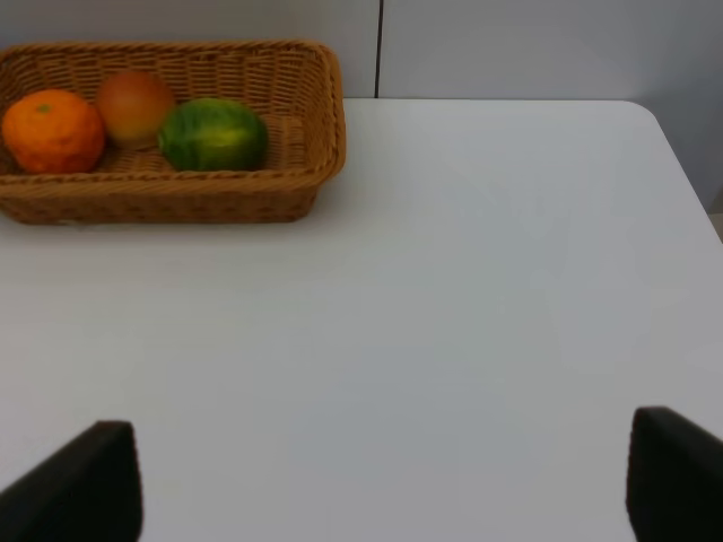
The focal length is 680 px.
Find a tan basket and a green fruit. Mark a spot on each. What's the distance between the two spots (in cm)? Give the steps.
Tan basket: pixel (287, 81), depth ~ 63.2 cm
Green fruit: pixel (209, 134), depth ~ 52.0 cm
Offset across the image ~ 8.6 cm
Depth offset = 63.2 - 52.0 = 11.2 cm
Distance = sqrt(offset across the image**2 + depth offset**2) = sqrt(8.6**2 + 11.2**2) = 14.1 cm
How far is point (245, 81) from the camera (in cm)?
63.0
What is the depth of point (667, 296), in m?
0.50
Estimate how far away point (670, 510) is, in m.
0.10
